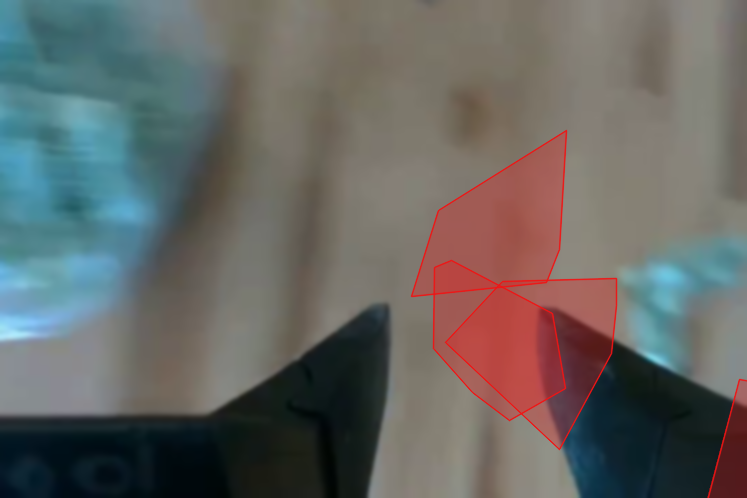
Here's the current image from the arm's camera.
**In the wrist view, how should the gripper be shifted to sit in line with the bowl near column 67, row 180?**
14.9 centimeters to the left; 2.4 centimeters up

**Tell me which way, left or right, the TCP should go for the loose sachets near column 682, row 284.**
Right

